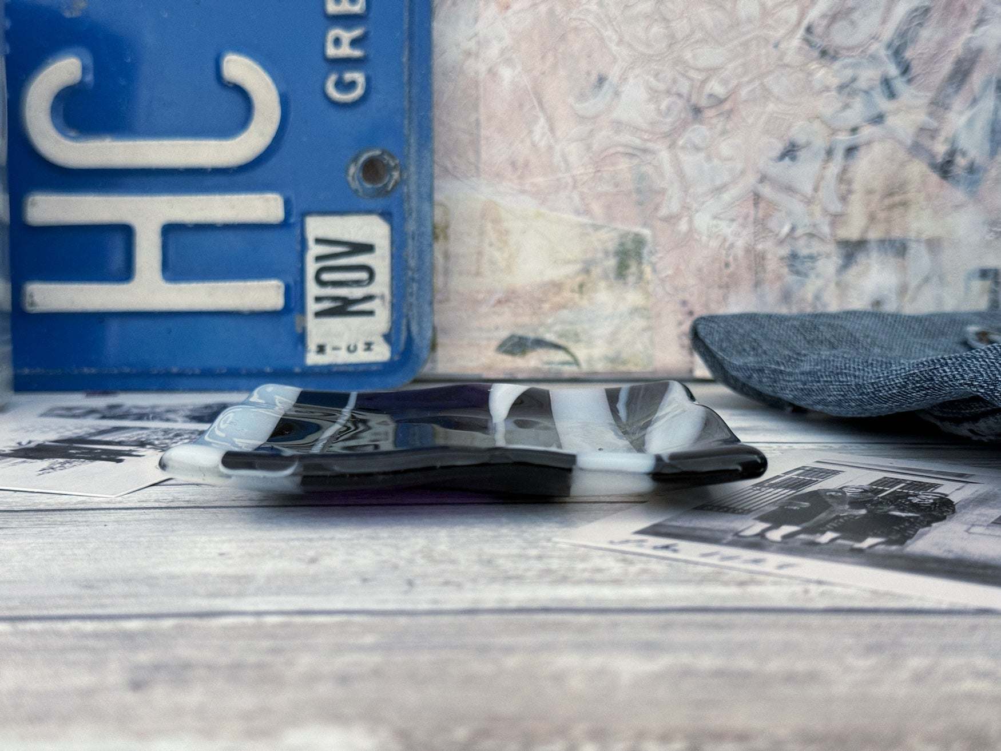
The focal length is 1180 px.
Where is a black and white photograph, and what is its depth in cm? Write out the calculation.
Location: (140, 412)
Edges: (44, 412), (228, 405)
Span in pixels = √((228 − 44)² + (412 − 405)²) = 184 px
Real span ≈ 5.1 cm
Distance from the camera = focal length × real span ÷ span in pixels = 1180 × 5.1 ÷ 184 = 32.7 cm
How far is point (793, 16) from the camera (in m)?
0.373
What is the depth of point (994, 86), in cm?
37.4
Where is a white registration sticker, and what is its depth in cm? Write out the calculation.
Location: (348, 289)
Edges: (348, 362), (349, 214)
Span in pixels = √((349 − 348)² + (362 − 214)²) = 148 px
Real span ≈ 4.5 cm
Distance from the camera = focal length × real span ÷ span in pixels = 1180 × 4.5 ÷ 148 = 35.9 cm
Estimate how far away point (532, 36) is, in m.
0.374
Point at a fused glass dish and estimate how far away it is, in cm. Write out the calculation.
Location: (471, 441)
Edges: (165, 457), (751, 446)
Span in pixels = √((751 − 165)² + (457 − 446)²) = 586 px
Real span ≈ 11.7 cm
Distance from the camera = focal length × real span ÷ span in pixels = 1180 × 11.7 ÷ 586 = 23.6 cm
